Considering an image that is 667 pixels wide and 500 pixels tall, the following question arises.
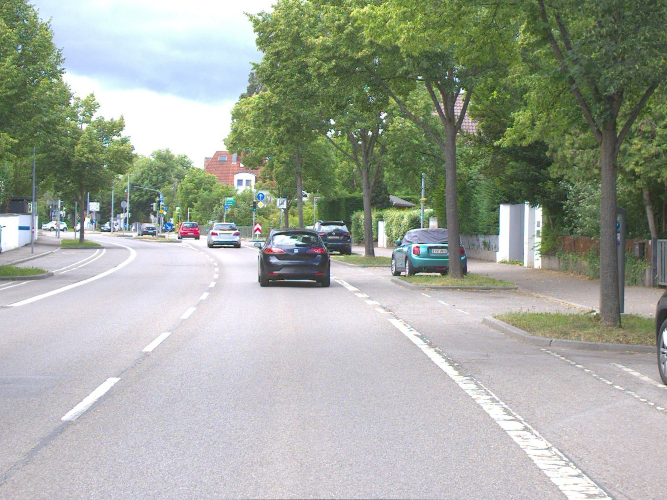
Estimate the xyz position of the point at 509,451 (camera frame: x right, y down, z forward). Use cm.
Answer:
(121, 138, 982)

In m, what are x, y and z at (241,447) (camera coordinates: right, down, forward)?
(-0.63, 1.35, 9.85)

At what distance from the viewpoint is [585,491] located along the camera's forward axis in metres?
8.27

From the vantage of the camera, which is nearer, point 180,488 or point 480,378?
point 180,488

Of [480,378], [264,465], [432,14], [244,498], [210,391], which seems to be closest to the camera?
[244,498]

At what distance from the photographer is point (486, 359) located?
53.8ft

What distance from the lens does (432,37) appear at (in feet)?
61.7

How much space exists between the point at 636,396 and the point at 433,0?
7.70m

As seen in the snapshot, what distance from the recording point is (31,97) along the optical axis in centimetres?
3937

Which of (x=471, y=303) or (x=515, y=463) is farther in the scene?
(x=471, y=303)

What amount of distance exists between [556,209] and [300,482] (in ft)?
120

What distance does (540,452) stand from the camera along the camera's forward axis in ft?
32.2

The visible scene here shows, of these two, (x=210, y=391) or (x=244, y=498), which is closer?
(x=244, y=498)

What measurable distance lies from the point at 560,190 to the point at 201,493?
34316 millimetres

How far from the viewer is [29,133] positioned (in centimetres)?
3929

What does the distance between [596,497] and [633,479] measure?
2.27ft

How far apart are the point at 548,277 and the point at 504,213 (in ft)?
40.9

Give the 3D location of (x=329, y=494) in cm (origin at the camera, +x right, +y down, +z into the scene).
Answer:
(-2, 140, 824)

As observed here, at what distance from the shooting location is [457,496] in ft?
26.9

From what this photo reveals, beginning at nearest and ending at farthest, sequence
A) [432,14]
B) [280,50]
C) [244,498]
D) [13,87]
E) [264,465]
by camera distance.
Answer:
1. [244,498]
2. [264,465]
3. [432,14]
4. [280,50]
5. [13,87]

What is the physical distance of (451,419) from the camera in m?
11.4

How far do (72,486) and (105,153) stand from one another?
71992 mm

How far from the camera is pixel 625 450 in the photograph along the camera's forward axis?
992 cm
